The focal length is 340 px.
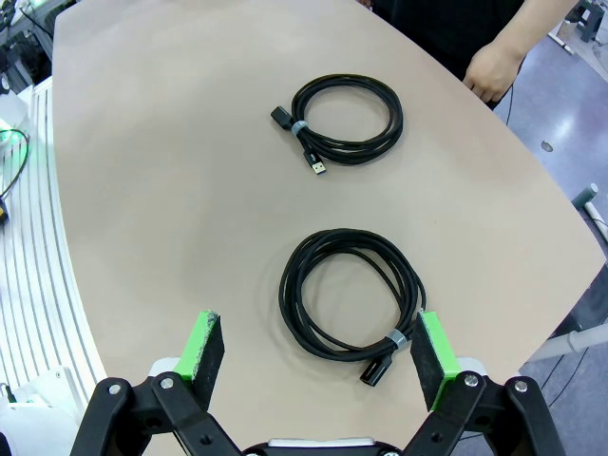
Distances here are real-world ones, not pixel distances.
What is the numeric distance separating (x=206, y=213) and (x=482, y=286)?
31.1 cm

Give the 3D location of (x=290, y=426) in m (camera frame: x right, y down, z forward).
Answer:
(-0.014, 0.174, 0.280)

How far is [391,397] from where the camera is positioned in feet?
0.947

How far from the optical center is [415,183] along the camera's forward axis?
0.380m

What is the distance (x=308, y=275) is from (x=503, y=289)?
0.215 metres

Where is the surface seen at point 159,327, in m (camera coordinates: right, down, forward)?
(-0.148, 0.093, 0.317)

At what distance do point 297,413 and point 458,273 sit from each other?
215 mm

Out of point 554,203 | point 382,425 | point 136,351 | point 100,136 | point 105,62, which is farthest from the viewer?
point 105,62

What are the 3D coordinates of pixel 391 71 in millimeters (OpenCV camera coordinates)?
(129, -244, 461)

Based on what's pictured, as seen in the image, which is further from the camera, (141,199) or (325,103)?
(325,103)

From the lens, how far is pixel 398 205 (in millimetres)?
369

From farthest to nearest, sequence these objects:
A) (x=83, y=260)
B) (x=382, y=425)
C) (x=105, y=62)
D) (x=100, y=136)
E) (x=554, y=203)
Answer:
1. (x=105, y=62)
2. (x=100, y=136)
3. (x=554, y=203)
4. (x=83, y=260)
5. (x=382, y=425)

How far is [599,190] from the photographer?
1421 mm

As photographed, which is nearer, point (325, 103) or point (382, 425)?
point (382, 425)

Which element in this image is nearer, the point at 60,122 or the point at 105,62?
the point at 60,122

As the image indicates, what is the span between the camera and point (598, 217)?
4.241 feet

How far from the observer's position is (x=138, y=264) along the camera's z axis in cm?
34.4

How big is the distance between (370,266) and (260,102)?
26.3 centimetres

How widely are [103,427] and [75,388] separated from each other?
49.7 centimetres

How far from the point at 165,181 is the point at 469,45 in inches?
23.24

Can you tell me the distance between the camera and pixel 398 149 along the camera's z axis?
0.401 meters

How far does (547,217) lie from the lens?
0.362m

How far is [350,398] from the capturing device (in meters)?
0.289
